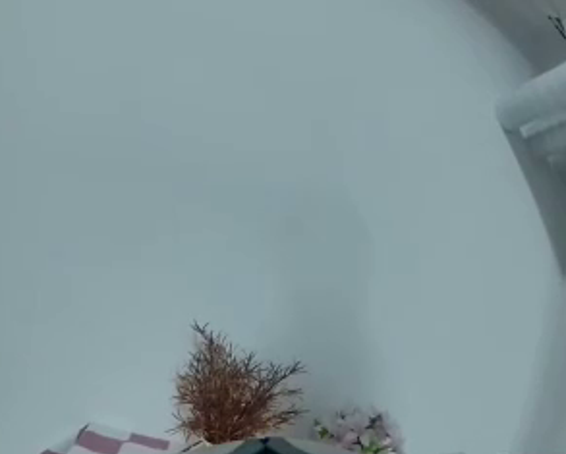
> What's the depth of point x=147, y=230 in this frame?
54.8 centimeters
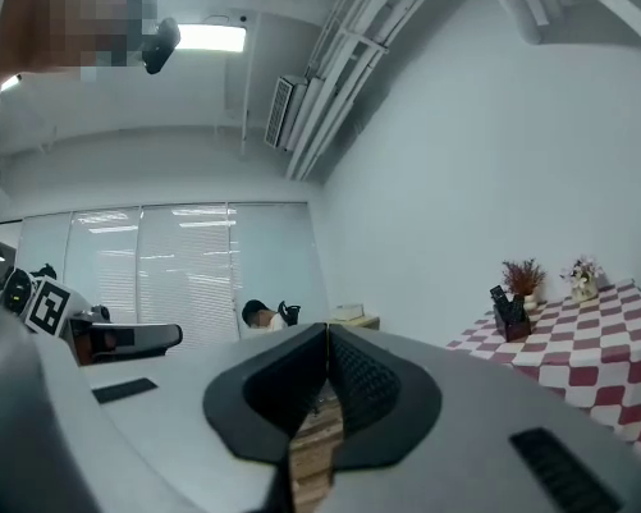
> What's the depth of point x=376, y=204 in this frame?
173.9 centimeters
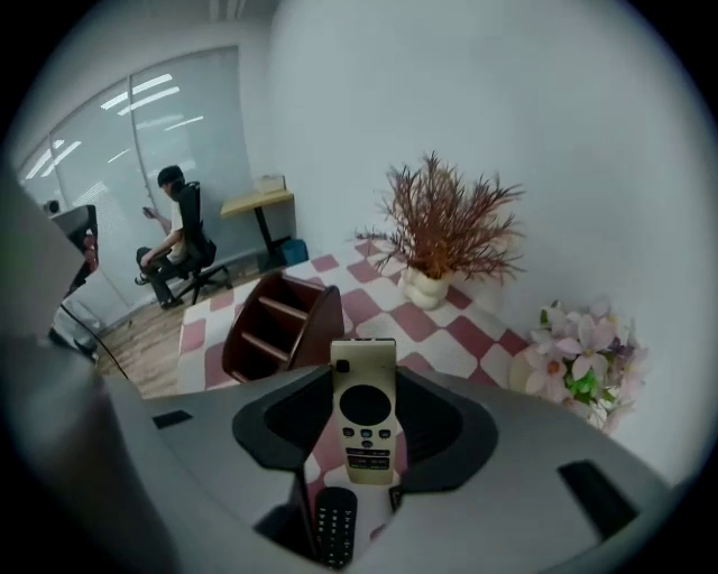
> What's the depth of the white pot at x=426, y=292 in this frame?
29.5 centimeters
